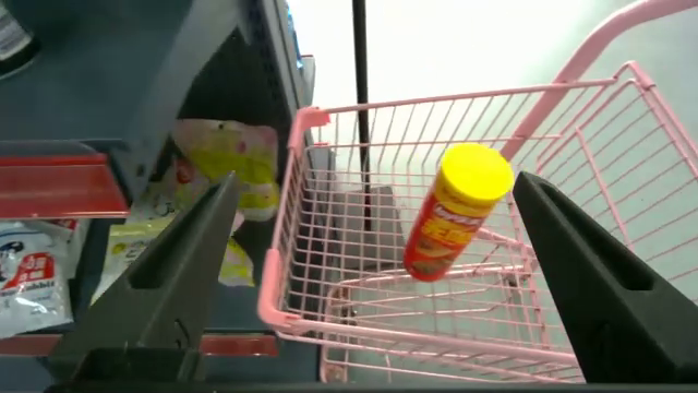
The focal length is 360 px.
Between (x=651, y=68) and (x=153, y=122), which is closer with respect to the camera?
(x=153, y=122)

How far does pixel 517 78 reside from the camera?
1.71 metres

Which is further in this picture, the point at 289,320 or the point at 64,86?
the point at 289,320

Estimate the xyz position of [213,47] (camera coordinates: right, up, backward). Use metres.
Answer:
(-0.116, 0.127, -0.307)

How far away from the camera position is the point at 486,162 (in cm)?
33.1

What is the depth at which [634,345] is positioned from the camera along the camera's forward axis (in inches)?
2.72

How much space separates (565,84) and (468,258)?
533mm

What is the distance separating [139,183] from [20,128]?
0.218 feet

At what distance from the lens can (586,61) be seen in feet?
1.55

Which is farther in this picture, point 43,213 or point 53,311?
point 53,311

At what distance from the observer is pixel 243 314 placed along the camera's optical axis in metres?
0.54

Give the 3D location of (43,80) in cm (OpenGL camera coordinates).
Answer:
(-18.9, 7.1, -22.0)

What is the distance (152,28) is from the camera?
0.26 metres

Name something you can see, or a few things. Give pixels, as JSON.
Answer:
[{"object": "cart", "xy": [326, 326]}]

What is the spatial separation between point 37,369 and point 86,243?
500mm

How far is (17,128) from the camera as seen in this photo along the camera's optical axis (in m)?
0.19

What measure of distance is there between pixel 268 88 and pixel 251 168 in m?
0.12

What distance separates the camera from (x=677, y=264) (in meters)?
1.13
